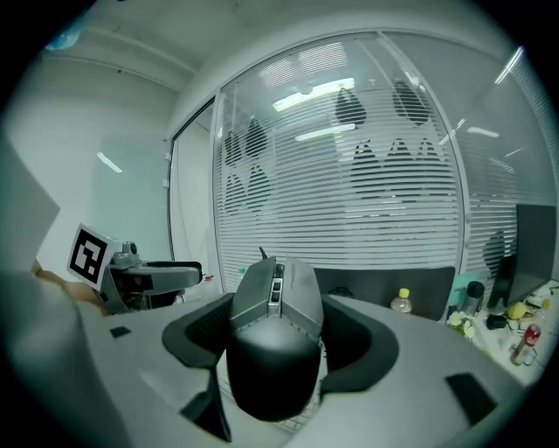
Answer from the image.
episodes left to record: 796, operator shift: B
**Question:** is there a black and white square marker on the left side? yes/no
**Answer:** yes

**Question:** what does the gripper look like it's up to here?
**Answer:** gripping a computer mouse

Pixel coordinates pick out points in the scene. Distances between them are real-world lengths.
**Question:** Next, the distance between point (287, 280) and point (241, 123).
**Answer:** roughly 0.975m

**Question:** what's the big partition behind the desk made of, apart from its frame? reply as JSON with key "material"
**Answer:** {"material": "glass"}

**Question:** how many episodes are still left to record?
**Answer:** 796 episodes

